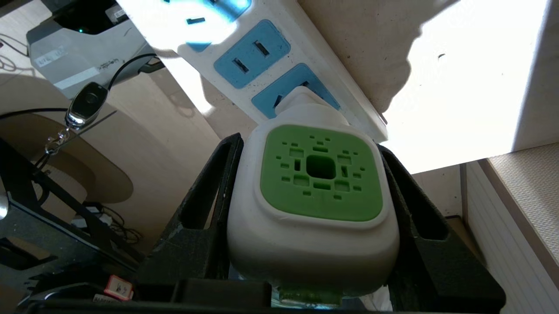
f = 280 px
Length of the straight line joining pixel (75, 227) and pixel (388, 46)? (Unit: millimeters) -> 359 mm
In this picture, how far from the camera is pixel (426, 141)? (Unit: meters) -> 0.239 m
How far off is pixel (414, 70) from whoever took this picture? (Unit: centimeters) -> 20.1 cm
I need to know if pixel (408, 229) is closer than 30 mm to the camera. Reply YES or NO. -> NO
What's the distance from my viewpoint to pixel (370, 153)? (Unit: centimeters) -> 9.0 cm
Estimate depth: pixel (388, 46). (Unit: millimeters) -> 190 mm
